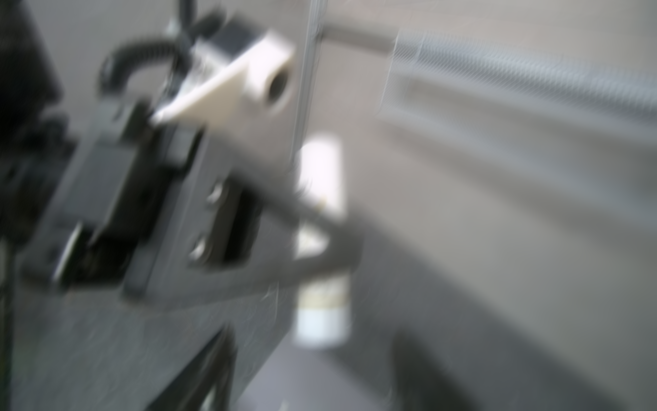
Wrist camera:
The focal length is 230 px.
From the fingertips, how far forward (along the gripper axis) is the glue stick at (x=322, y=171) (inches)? 1.9 in.
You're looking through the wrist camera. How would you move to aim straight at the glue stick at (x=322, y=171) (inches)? Right 0.2 in, up 2.0 in.
